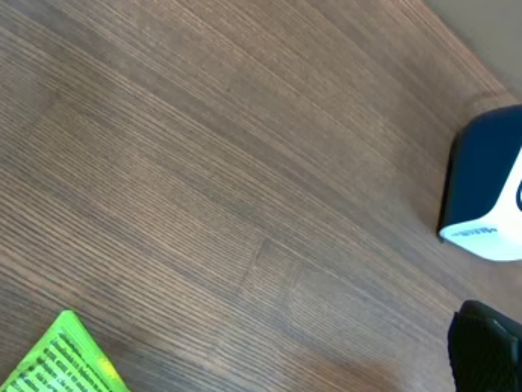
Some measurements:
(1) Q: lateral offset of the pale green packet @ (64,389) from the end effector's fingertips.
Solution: 0.068 meters to the left.
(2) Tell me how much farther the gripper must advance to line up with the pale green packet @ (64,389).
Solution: 0.088 meters ahead.
